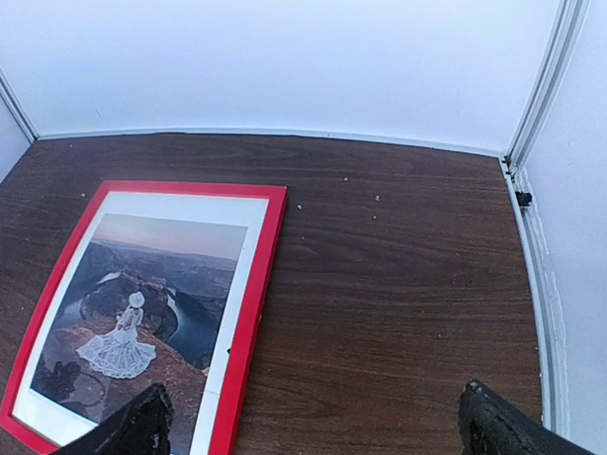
From the viewpoint of this photo, point x=82, y=120 is 65.6 centimetres away.
Straight-line distance, point x=190, y=382 to point x=134, y=73: 55.2 centimetres.
The segment joining point x=550, y=402 and point x=213, y=38 has a length of 70.2 centimetres.
The z-distance from the camera to point x=134, y=73 is 54.5 centimetres.
